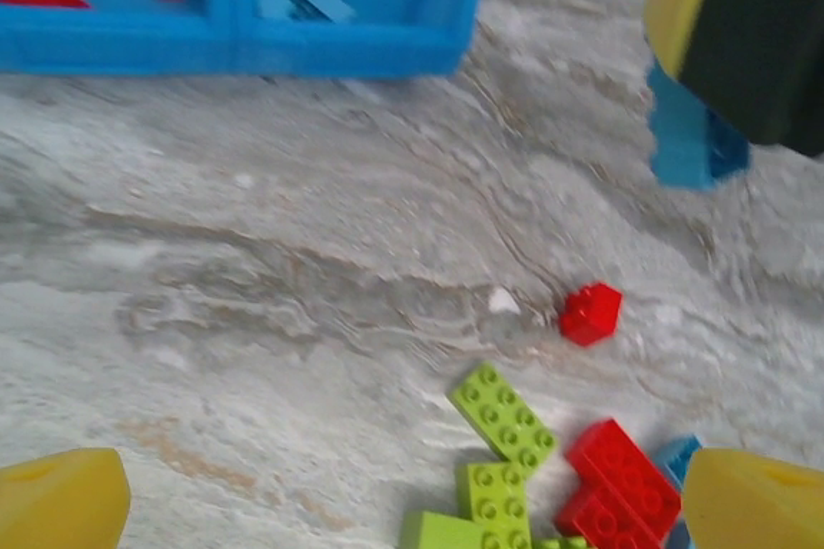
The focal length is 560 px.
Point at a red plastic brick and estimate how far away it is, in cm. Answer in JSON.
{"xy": [604, 455], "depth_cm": 32.0}
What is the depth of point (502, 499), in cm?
29.3
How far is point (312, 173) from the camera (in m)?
0.360
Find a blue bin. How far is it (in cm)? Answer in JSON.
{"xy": [298, 0], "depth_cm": 37.2}
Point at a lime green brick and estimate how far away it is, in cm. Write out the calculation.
Pixel: (485, 398)
Opposite edges: (467, 378), (541, 463)
Size in pixels = sqrt((541 - 467)**2 + (463 - 378)**2) = 113 px
Real size ~ 6.3 cm
Distance = focal length * real size / size in pixels = 560 * 6.3 / 113 = 31.2 cm
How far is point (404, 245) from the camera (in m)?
0.359
